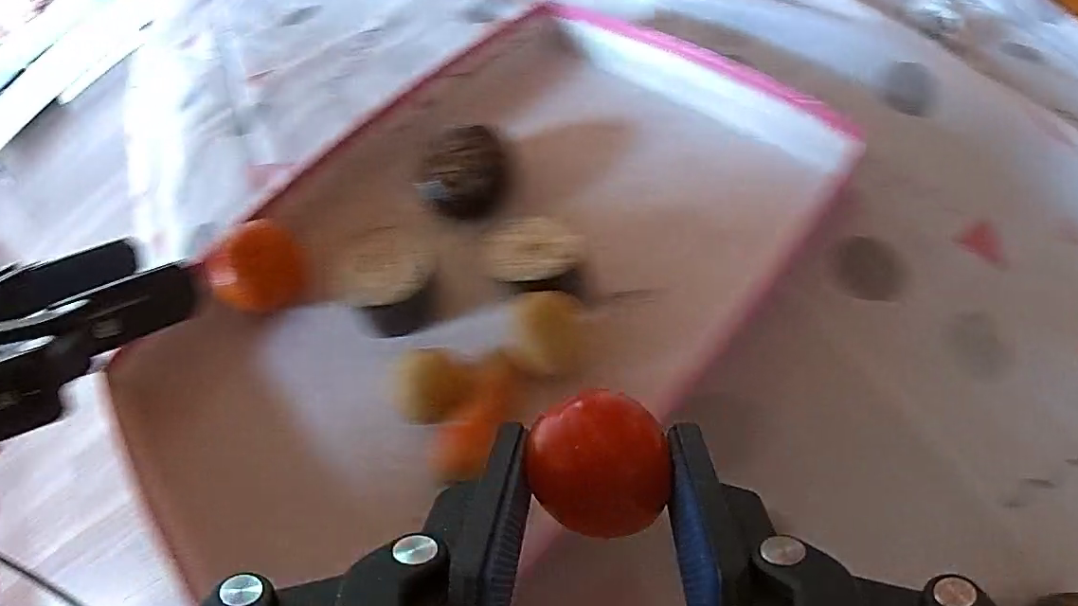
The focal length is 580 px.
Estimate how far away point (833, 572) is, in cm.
6.9
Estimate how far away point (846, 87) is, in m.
0.268
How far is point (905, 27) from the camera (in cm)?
25.8
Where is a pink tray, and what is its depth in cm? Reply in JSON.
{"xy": [275, 458], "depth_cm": 18.9}
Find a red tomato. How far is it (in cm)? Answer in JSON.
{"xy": [596, 454], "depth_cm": 10.3}
